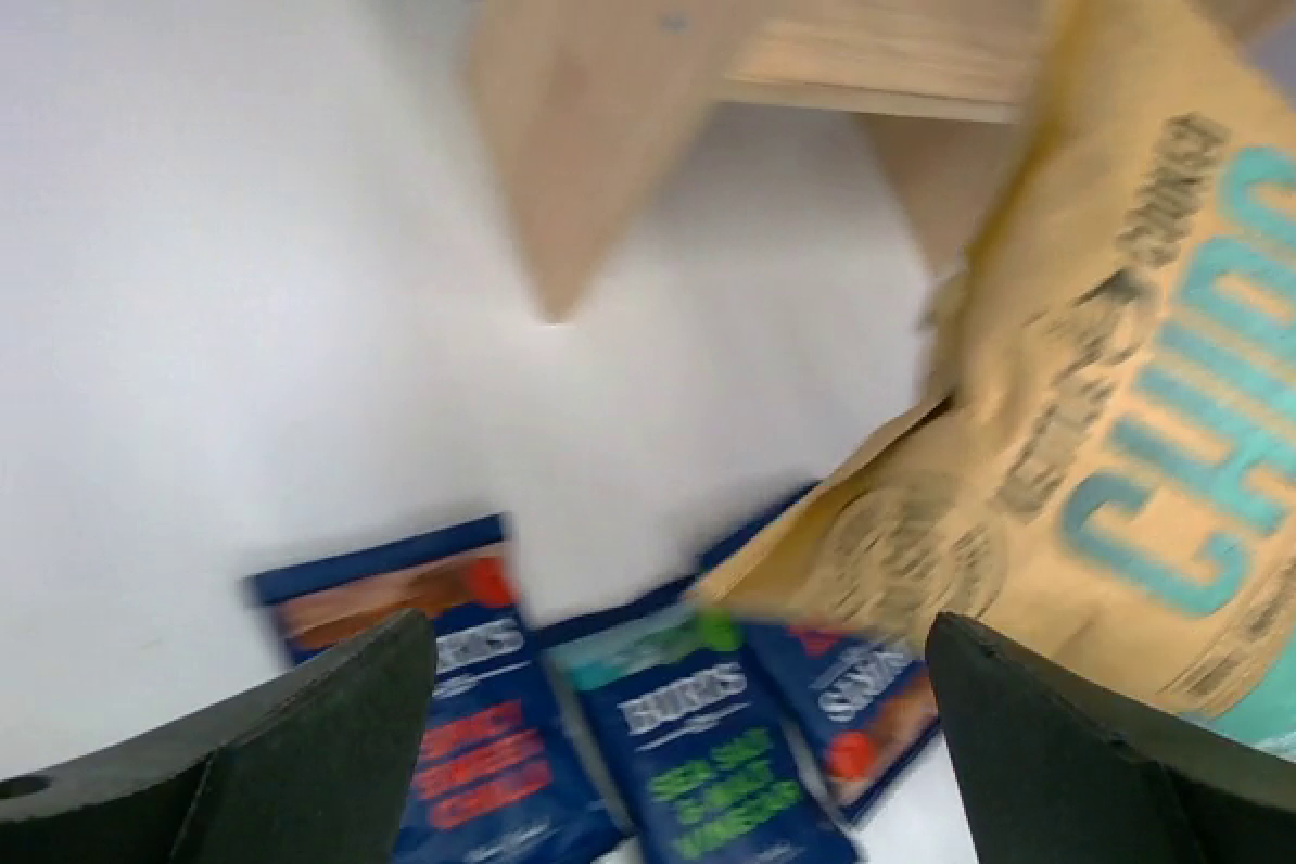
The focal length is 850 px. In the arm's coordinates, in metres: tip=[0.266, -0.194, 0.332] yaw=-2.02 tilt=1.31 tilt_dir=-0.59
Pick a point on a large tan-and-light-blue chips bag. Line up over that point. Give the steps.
Large tan-and-light-blue chips bag: at (1151, 413)
Where the gripper would land: (382, 799)
Error right in the picture ~ 0.111 m
Error up in the picture ~ 0.065 m
Picture right, in the arm's axes = (cos(yaw), sin(yaw)) = (cos(-2.02), sin(-2.02)) = (-0.434, -0.901)
Picture up, in the arm's axes = (-sin(yaw), cos(yaw)) = (0.901, -0.434)
Move = error right * picture right + error up * picture up = 0.111 * (-0.434, -0.901) + 0.065 * (0.901, -0.434) = (0.010, -0.128) m
Target = tip + move = (0.266, -0.194) + (0.010, -0.128) = (0.276, -0.322) m
Distance to move = sqrt(0.010**2 + (-0.128)**2) = 0.128 m
Lined up already (within 0.02 m)? 0.128 >= 0.02, so no
